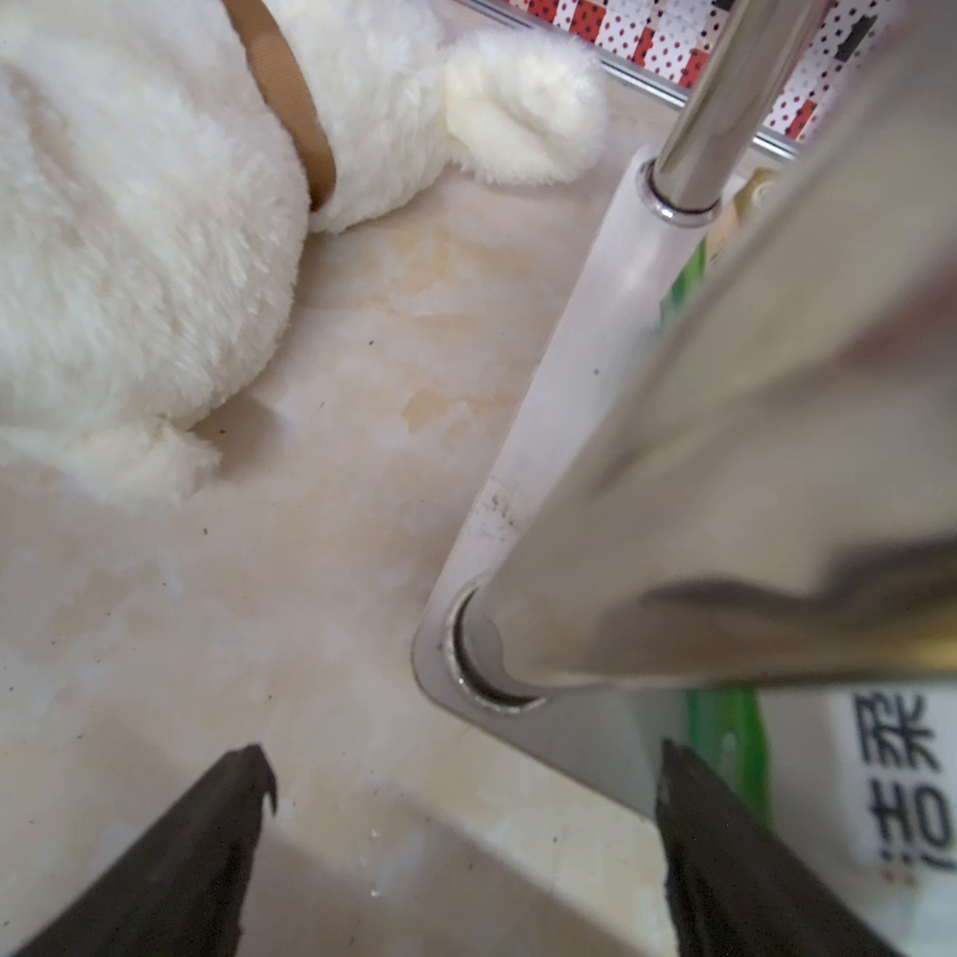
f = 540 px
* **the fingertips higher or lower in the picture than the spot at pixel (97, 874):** higher
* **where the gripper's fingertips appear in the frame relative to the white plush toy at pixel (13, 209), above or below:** below
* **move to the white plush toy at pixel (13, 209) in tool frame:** 9.5 centimeters to the left; 8.3 centimeters up; 6.5 centimeters forward
